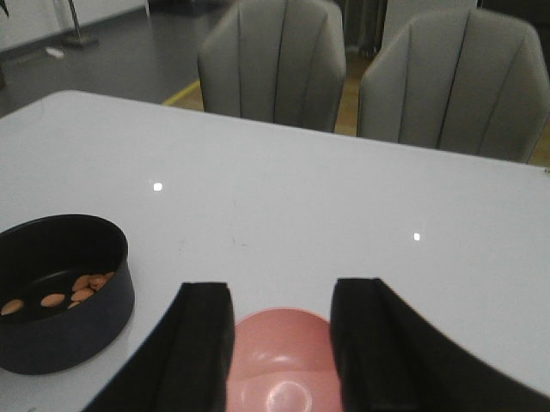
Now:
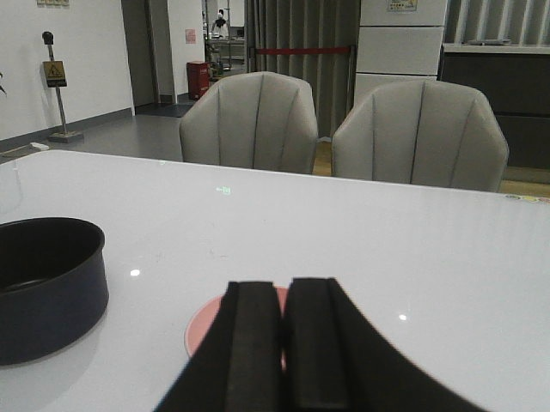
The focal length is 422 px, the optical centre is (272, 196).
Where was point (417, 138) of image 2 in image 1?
[454, 79]
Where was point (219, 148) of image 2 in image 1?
[239, 84]
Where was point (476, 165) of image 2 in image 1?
[515, 114]
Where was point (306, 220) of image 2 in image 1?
[329, 197]
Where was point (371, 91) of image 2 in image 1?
[408, 20]
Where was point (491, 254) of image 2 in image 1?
[519, 250]
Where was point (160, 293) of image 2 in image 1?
hidden
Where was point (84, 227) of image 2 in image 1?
[106, 227]
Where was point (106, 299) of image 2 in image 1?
[133, 298]
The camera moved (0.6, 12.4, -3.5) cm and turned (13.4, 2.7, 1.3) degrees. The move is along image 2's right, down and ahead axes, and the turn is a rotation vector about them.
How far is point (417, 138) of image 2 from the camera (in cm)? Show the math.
In image 1: (454, 79)
Lens distortion: small
Corrected for the turn = (454, 79) rotated by (-13.4, -2.7, -1.3) degrees = (423, 178)
Shift in y = 178 - 138 = 40 px
Pixels from centre = 178 - 196 = -18 px
Depth = (focal length × move down - pixels from centre × move ahead) / shift = (422 × 12.4 - (-18) × (-3.5)) / 40 = (5232.8 - 63) / 40 = 5169.8 / 40 = 129.2 cm
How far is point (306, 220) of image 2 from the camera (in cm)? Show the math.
In image 1: (329, 197)
Lens distortion: small
Corrected for the turn = (329, 197) rotated by (-13.4, -2.7, -1.3) degrees = (311, 296)
Shift in y = 296 - 220 = 76 px
Pixels from centre = 296 - 196 = 100 px
Depth = (focal length × move down - pixels from centre × move ahead) / shift = (422 × 12.4 - 100 × (-3.5)) / 76 = (5232.8 - (-350)) / 76 = 5582.8 / 76 = 73.5 cm
